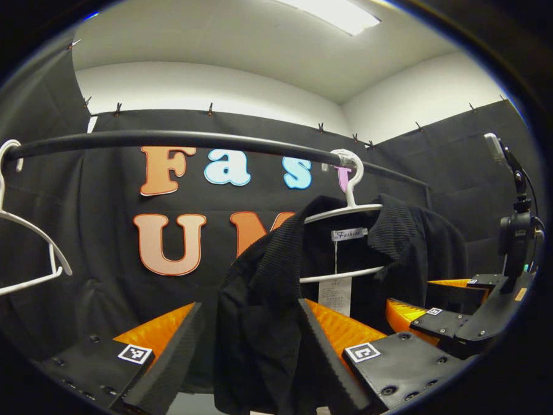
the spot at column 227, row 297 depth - 23.6 centimetres
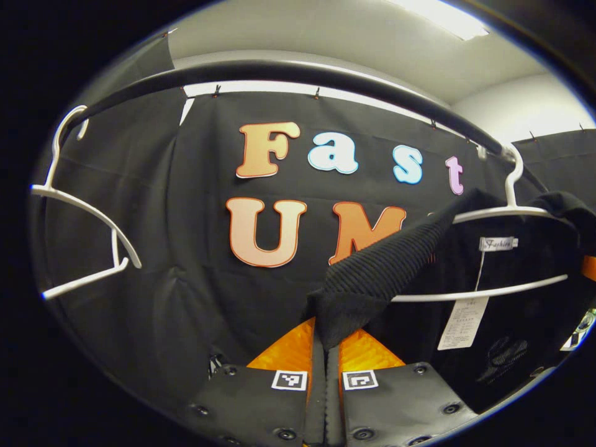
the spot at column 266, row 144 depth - 79.6 centimetres
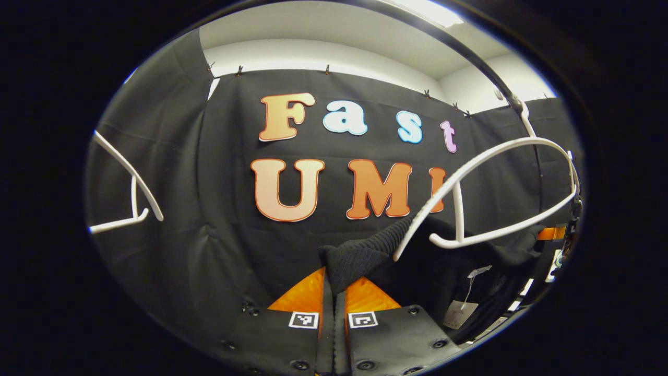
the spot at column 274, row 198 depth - 65.7 centimetres
